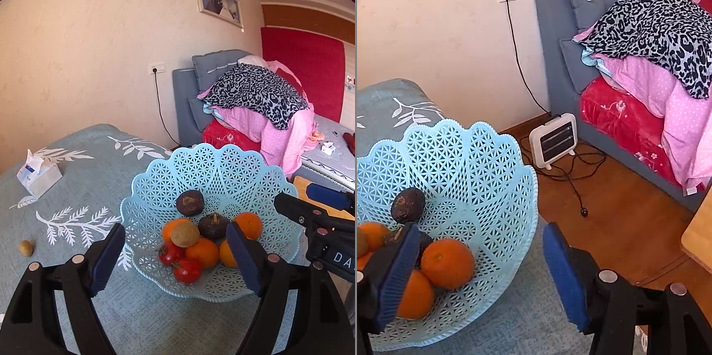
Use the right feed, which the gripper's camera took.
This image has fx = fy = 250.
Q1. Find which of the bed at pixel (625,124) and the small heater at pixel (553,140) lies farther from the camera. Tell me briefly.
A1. I think the small heater.

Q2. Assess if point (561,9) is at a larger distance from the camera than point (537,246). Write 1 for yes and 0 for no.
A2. 1

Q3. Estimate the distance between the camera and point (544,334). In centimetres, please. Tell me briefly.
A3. Roughly 14.1 centimetres.

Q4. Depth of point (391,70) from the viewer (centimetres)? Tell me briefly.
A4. Somewhere near 99.7 centimetres.

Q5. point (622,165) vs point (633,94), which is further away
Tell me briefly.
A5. Probably point (622,165).

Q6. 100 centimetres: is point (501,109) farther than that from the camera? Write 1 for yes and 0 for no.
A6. 1

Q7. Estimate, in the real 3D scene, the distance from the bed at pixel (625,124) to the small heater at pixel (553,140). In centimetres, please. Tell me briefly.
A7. Looks like 39.6 centimetres.

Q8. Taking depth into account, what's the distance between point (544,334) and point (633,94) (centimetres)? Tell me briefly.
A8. Somewhere around 120.2 centimetres.

